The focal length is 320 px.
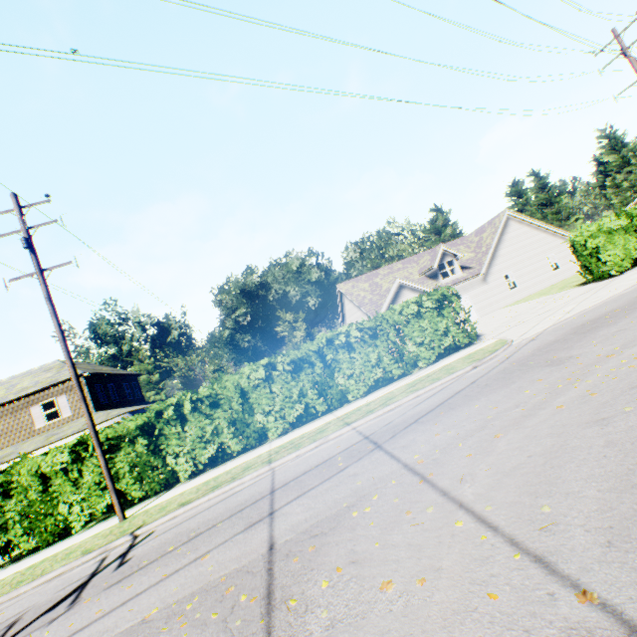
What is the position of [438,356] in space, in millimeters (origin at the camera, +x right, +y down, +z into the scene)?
(6178, 1974, 16406)

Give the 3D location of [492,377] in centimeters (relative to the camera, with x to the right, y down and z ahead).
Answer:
(498, 170, 912)

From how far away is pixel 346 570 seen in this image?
389cm

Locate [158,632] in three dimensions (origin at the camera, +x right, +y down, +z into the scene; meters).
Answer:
(-2.13, 4.18, 4.24)

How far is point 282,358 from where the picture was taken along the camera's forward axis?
1327 cm

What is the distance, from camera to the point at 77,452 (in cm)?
1172

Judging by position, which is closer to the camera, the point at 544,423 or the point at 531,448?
the point at 531,448

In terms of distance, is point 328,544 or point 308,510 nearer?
point 328,544

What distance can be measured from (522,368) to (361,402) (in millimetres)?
5898

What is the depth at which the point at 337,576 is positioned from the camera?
3.86 metres

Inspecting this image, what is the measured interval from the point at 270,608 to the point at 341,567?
3.14 feet

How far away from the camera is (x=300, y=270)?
77.4 m

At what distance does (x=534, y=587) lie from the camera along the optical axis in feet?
8.95

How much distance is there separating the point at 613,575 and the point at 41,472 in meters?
15.4

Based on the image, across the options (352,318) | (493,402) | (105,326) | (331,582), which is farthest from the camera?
(105,326)

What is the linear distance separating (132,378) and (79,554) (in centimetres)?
2602

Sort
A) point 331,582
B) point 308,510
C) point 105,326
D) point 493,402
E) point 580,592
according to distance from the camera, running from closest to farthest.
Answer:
1. point 580,592
2. point 331,582
3. point 308,510
4. point 493,402
5. point 105,326

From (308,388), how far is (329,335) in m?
2.44

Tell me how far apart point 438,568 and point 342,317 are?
99.2ft

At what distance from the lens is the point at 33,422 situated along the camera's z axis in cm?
2225

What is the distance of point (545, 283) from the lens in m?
28.4

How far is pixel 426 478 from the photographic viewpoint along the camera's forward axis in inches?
206

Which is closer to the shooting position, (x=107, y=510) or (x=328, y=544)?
(x=328, y=544)
